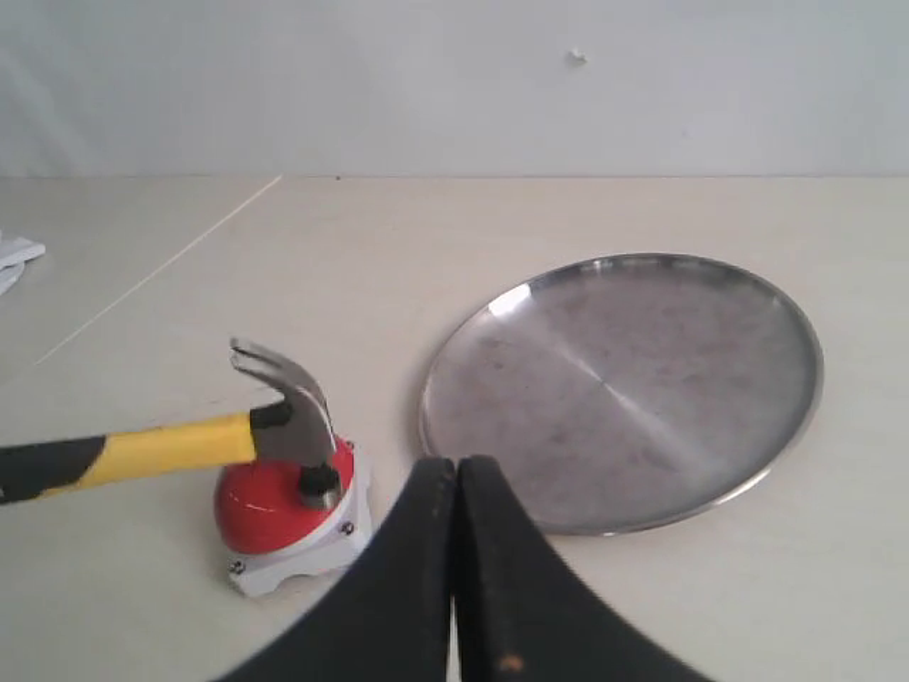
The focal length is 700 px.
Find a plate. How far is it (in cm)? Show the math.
Position in the image: (625, 375)
Edge pixels: (422, 394), (818, 394)
Size in pixels = 818 - 422 = 396 px
Actual size ~ 25.6 cm
Depth = focal length * actual size / size in pixels = 700 * 25.6 / 396 = 45.3 cm
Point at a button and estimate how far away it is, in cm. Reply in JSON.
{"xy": [263, 513], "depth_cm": 39.2}
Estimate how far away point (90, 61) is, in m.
1.050
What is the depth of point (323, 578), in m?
0.423
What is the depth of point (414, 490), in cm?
10.1
